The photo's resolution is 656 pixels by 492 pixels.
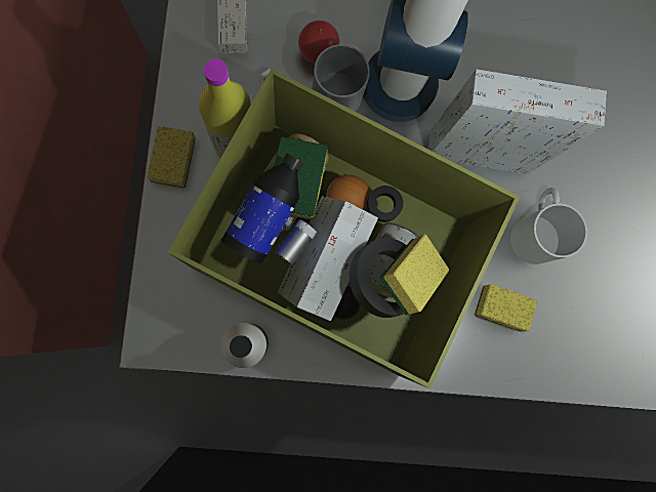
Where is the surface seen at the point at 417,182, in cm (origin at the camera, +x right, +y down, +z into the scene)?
(14.8, -10.5, 97.6)

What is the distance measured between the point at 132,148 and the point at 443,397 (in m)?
1.25

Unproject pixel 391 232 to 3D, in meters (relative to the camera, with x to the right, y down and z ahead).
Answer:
(0.104, -0.023, 0.974)

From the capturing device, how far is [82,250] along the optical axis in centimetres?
148.5

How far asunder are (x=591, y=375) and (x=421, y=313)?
0.32m

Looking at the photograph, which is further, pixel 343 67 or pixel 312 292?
pixel 343 67

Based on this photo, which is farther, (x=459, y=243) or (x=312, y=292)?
(x=459, y=243)

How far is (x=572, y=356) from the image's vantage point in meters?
1.04

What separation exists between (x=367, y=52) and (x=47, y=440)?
4.737 feet

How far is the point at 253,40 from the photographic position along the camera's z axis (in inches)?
42.40

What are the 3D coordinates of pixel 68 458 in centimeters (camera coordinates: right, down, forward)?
(-76.5, 62.6, 172.6)

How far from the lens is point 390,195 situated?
94.1cm

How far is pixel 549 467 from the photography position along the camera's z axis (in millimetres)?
1825

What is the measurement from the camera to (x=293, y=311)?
1.01 metres

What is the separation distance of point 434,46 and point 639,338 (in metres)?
0.64

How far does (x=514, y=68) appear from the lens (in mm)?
1107

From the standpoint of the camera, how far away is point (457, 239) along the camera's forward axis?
105.0 centimetres

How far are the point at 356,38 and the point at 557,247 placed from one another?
53.0 centimetres

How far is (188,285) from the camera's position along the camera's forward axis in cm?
100.7

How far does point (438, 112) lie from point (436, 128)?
7.2 centimetres
